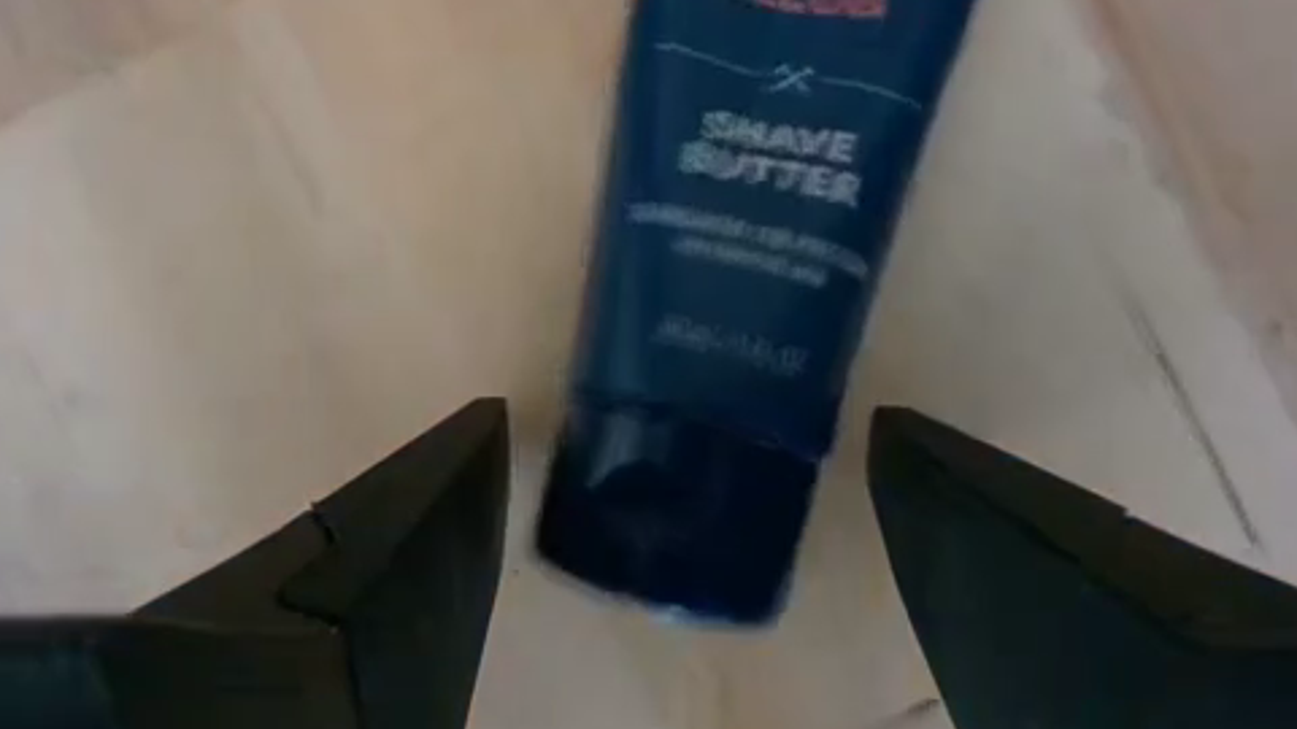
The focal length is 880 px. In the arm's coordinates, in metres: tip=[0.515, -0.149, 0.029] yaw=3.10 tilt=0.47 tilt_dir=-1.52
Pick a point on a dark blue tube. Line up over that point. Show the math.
Dark blue tube: pixel (784, 198)
Going straight down, the gripper lands at: (693, 439)
Offset right in the image ≈ 0.009 m
Offset up in the image ≈ 0.025 m
Image right, in the arm's axes = (cos(yaw), sin(yaw)) = (cos(3.10), sin(3.10)) = (-0.999, 0.042)
Image up, in the arm's axes = (-sin(yaw), cos(yaw)) = (-0.042, -0.999)
Move = offset right × image right + offset up × image up = 0.009 × (-0.999, 0.042) + 0.025 × (-0.042, -0.999) = (-0.010, -0.025) m
Goal = tip + move = (0.515, -0.149) + (-0.010, -0.025) = (0.505, -0.174) m
Distance to move = √((-0.010)² + (-0.025)²) = 0.027 m
Lined up already (within 0.02 m)? 0.027 ≥ 0.02, so no
